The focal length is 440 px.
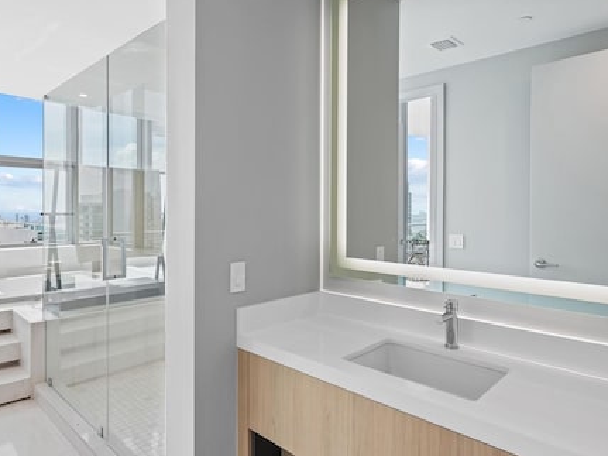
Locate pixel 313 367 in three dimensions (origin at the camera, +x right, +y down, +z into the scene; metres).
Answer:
(0.03, 0.44, 1.41)

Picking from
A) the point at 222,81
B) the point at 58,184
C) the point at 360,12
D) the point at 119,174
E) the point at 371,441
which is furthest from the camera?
the point at 58,184

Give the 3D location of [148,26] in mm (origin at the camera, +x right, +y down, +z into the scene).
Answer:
(-836, -1082, 2240)

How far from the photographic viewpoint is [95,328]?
246 cm

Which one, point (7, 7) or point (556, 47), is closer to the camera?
point (556, 47)

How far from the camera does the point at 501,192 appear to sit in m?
1.58

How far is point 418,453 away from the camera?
1193 millimetres

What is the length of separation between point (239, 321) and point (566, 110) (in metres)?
1.31

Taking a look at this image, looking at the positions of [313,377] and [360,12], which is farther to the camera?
[360,12]

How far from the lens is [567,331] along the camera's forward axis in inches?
55.5

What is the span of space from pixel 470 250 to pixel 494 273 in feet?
0.37

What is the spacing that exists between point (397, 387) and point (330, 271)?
80 centimetres

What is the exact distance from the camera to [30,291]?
14.6 ft

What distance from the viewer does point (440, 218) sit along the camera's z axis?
1.73 metres

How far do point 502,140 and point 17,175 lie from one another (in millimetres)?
5777

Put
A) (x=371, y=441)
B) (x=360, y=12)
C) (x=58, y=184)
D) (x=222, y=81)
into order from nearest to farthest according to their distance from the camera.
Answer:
(x=371, y=441), (x=222, y=81), (x=360, y=12), (x=58, y=184)

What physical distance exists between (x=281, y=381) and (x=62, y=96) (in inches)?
99.4

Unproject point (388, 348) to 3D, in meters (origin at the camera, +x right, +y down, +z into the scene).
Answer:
(0.31, 0.45, 1.70)

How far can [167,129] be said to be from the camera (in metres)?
1.59

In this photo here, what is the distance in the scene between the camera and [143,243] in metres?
2.07

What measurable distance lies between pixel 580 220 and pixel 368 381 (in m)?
0.81

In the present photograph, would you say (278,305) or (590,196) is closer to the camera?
(590,196)

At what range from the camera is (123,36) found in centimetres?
244
